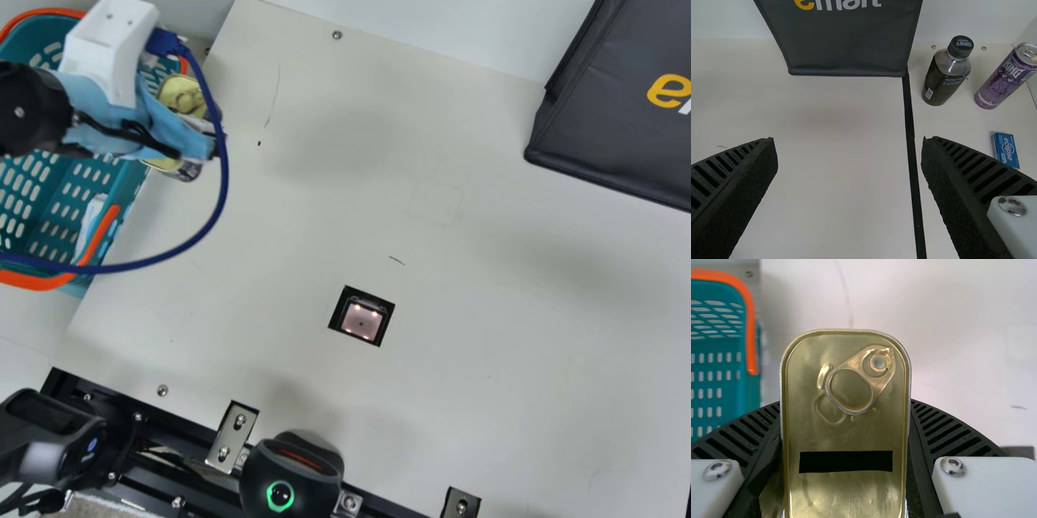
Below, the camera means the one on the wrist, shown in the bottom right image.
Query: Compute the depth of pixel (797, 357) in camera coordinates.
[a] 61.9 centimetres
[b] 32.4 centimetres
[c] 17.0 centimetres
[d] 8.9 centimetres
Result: [d] 8.9 centimetres
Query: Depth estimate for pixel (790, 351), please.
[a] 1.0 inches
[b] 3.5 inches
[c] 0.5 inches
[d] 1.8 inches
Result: [b] 3.5 inches
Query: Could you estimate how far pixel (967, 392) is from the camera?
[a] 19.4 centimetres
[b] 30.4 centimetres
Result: [b] 30.4 centimetres
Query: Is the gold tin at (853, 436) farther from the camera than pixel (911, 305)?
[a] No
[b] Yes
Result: [a] No
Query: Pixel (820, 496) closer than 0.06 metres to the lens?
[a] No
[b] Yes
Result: [a] No
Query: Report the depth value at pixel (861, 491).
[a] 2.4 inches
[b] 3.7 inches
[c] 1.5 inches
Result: [b] 3.7 inches
